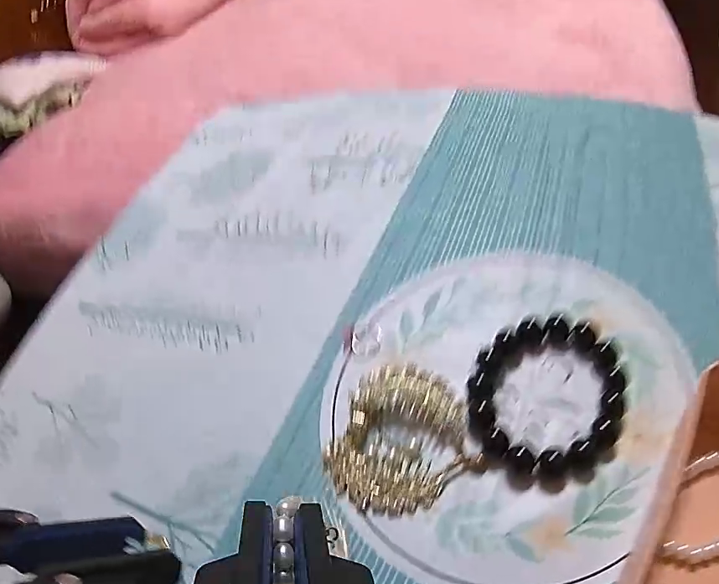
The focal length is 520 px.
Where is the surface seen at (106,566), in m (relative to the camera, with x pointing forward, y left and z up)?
(0.133, 0.081, -0.087)

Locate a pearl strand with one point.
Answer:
[287,541]

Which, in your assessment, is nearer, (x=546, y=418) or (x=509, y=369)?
(x=546, y=418)

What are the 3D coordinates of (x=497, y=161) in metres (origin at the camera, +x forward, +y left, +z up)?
(0.393, -0.111, 0.107)

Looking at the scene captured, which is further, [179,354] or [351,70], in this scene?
[351,70]

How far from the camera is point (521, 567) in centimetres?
19.6

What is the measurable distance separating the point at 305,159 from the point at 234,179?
0.230 ft

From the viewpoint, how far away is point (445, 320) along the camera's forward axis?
30.0cm

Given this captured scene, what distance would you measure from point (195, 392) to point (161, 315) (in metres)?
0.090

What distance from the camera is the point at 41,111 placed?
1389 mm

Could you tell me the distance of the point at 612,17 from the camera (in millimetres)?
879

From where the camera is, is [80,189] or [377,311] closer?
[377,311]

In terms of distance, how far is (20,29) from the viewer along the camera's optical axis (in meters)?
1.532

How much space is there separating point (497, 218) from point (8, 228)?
1.080 meters

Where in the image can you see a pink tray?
(700, 424)

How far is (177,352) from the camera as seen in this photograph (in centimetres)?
33.6

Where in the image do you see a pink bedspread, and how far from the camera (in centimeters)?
(381, 28), 103.7 centimeters

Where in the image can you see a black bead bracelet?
[549,397]

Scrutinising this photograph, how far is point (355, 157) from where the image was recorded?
44.2 centimetres

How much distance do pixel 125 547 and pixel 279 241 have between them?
265 mm

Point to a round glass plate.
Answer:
(507, 558)

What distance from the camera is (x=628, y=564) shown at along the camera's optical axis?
0.183 metres

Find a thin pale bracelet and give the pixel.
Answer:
(708, 470)
